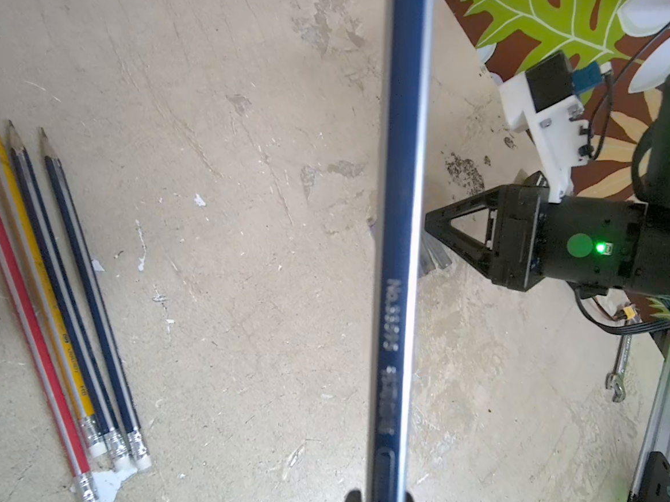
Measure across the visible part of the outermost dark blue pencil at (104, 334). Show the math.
Actual size ≈ 18.8 cm
Edges: (44, 131), (144, 469)
Size in pixels = √((144 - 44)² + (469 - 131)²) = 352 px
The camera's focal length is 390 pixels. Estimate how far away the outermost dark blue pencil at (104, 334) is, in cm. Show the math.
Distance = focal length × actual size / size in pixels = 390 × 18.8 / 352 = 20.8 cm
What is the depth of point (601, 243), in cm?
25.0
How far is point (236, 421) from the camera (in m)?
0.238
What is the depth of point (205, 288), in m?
0.248
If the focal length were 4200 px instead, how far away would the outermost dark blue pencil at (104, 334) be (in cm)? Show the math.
Distance = focal length × actual size / size in pixels = 4200 × 18.8 / 352 = 224.3 cm
